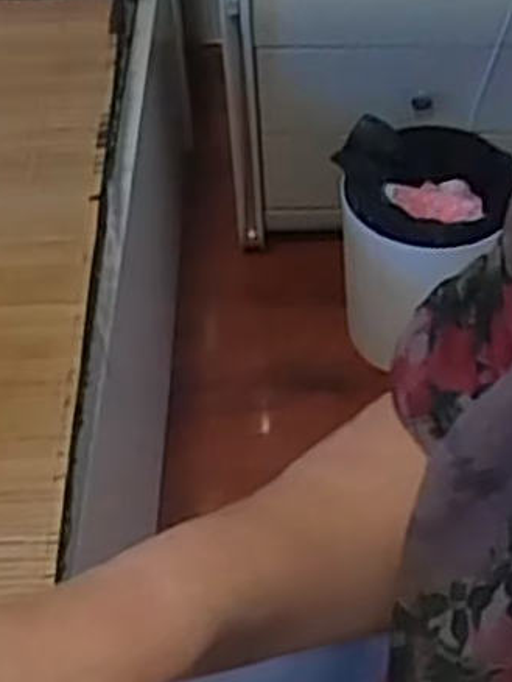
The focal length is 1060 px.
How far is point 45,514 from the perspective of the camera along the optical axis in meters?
0.81

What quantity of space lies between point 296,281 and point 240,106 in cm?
26.2

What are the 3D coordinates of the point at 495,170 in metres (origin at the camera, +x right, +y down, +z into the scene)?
(0.301, -0.215, 1.312)

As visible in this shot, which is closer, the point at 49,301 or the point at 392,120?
the point at 49,301

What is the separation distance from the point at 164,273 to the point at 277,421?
12.71 inches

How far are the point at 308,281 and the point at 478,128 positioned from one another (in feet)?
1.05

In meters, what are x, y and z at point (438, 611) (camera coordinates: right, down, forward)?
(0.061, 0.090, 0.350)

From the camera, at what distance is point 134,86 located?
1.21 metres

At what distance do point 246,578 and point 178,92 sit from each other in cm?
137.5

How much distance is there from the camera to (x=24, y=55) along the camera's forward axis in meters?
1.18

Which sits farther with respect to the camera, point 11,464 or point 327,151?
point 327,151

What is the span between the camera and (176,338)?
1.44 metres

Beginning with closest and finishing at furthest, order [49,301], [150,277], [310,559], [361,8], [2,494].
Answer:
[310,559] → [2,494] → [49,301] → [361,8] → [150,277]

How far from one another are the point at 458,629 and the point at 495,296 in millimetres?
114

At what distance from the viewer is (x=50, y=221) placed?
3.345ft

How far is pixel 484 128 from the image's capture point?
1328 mm

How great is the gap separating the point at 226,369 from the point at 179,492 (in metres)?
0.21

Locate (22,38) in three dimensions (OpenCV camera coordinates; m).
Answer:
(-0.253, -0.331, 1.189)

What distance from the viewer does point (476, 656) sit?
0.33m

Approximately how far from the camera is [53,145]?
1088 mm

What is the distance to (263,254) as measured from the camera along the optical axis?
1502 mm

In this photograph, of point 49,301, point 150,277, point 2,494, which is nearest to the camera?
point 2,494

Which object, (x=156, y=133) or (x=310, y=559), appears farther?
(x=156, y=133)
